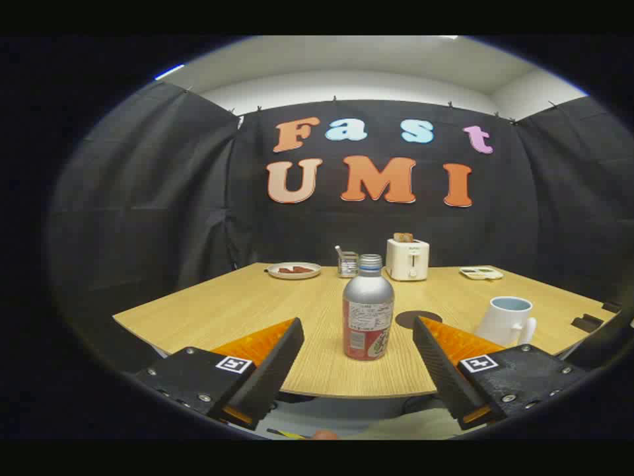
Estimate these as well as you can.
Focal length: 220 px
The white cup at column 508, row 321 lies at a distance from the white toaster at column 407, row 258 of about 43.5 centimeters.
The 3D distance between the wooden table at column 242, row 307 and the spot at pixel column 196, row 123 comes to 98.9 centimeters.
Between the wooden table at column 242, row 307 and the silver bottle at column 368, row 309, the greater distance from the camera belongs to the wooden table.
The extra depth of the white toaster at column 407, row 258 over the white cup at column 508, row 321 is 43.0 centimeters.
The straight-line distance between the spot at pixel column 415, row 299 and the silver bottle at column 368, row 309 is 31.0 centimeters.
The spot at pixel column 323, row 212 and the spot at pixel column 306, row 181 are 18.3 centimeters apart.
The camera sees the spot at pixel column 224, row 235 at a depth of 105.4 centimeters.
